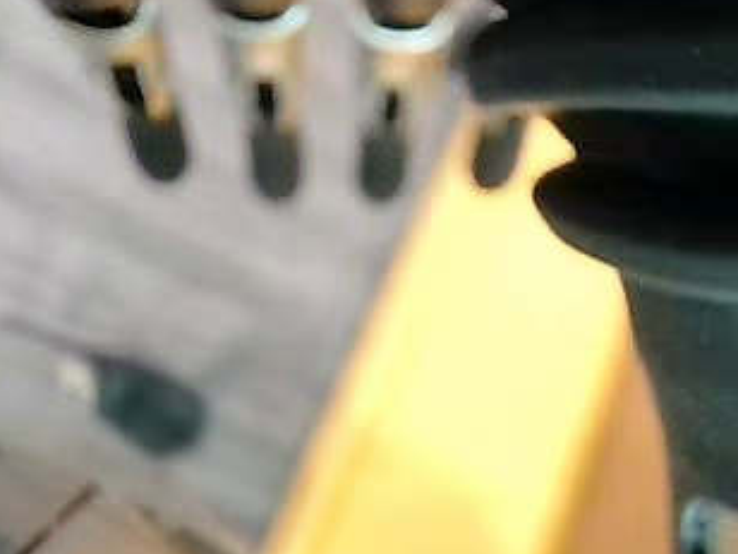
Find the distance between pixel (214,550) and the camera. About 0.178 m.
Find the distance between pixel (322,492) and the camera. About 0.406 m.
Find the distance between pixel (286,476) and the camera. About 0.606 m.
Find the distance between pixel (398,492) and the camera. About 0.426 m.
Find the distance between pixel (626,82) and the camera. About 0.056 m.
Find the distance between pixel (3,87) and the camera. About 0.564 m.
